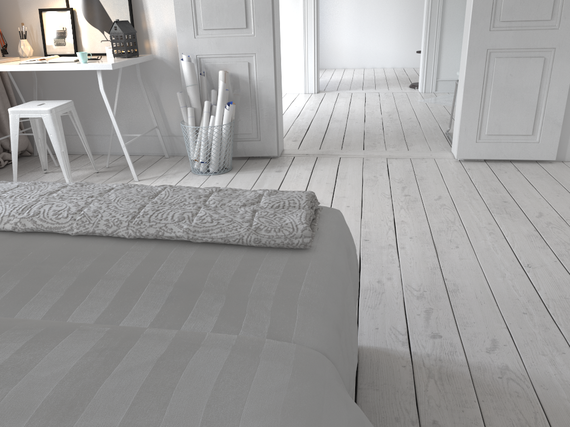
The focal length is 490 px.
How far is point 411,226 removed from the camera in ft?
8.35

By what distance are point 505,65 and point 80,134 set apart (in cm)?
291

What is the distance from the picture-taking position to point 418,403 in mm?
1414

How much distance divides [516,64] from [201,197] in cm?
275

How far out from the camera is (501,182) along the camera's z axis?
3123 mm

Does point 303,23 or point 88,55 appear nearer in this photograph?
point 88,55

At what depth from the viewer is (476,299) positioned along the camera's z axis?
1901 millimetres

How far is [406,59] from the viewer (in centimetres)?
884

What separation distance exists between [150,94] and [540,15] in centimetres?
275

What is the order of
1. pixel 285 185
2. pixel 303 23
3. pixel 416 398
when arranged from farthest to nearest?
pixel 303 23 → pixel 285 185 → pixel 416 398

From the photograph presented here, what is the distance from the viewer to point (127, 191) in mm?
1360

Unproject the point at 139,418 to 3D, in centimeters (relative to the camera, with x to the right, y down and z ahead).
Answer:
(-19, 27, 64)

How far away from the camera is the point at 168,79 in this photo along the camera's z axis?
371 cm

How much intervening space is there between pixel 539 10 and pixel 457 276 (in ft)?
6.73

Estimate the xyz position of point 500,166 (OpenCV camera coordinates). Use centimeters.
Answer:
(149, -31, 343)

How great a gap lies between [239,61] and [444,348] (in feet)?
8.36

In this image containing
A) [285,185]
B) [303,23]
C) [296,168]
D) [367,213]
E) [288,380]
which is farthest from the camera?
[303,23]

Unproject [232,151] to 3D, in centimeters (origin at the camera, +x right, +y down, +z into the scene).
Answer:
(-39, -46, 373)

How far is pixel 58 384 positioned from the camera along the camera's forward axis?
675 millimetres

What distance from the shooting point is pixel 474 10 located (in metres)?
3.16

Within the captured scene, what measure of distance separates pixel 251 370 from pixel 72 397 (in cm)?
25

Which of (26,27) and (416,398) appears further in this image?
(26,27)
